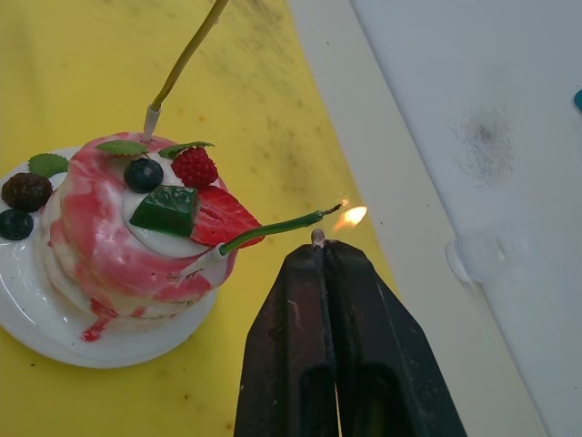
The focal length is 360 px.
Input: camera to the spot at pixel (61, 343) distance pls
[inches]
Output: Maybe 6.2in.
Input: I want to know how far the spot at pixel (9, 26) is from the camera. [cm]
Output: 20.8cm from the camera.
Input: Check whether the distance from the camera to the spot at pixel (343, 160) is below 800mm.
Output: yes
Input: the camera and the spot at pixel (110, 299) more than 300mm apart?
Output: no
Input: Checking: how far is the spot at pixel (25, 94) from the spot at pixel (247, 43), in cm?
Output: Close to 23.9cm.
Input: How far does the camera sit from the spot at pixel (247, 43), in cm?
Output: Roughly 37.8cm from the viewpoint.
